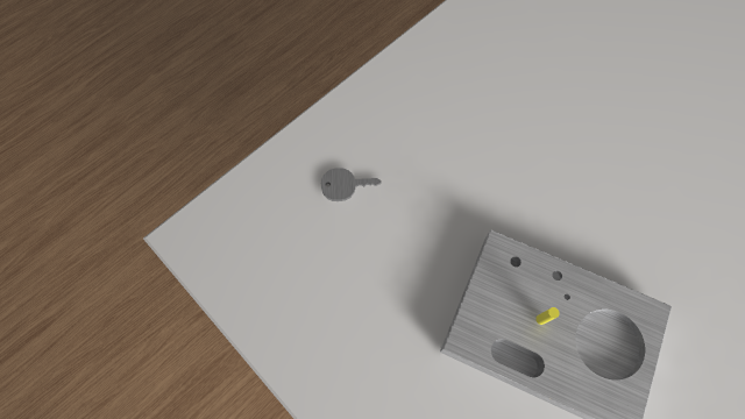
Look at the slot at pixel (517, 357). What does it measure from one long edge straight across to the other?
0.016m.

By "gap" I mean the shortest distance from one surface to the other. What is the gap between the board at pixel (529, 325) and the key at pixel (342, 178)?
0.087m.

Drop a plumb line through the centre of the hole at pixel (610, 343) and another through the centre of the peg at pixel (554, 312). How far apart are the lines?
0.046m.

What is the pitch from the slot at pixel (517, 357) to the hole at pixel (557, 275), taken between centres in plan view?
0.063m.

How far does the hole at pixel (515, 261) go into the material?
0.010m.

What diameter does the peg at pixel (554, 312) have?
0.007m.

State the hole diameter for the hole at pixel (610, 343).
0.045m.

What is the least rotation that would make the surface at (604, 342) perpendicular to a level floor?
90°.

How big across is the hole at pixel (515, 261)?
0.008m.

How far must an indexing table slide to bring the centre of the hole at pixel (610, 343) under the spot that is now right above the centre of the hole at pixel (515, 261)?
0.079m.

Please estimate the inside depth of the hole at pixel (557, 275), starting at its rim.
0.005m.

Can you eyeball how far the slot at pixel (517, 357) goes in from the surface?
0.015m.

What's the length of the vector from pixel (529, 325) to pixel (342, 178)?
0.169m.

